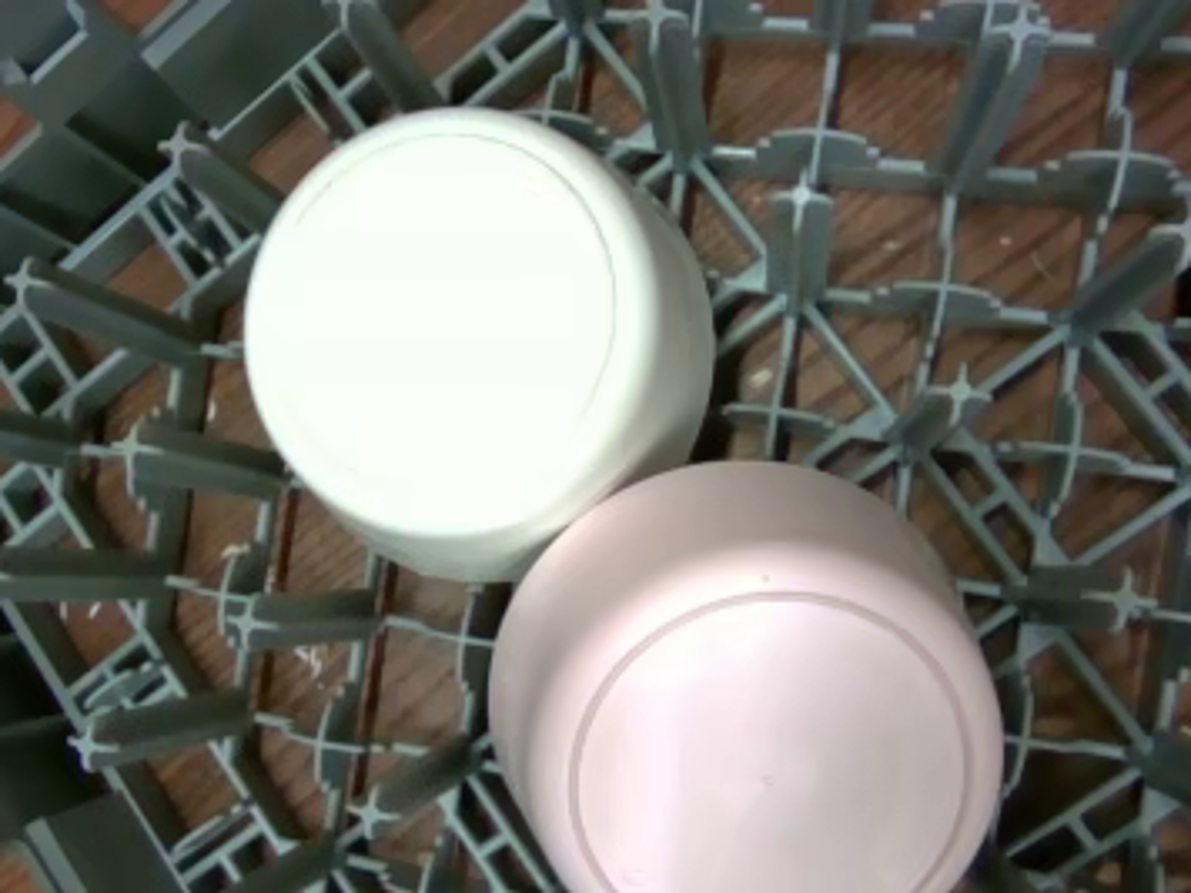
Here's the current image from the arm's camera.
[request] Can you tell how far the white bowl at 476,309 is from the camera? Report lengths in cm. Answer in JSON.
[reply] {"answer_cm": 23.8}
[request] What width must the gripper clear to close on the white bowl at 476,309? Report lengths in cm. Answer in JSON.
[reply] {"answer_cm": 10.0}
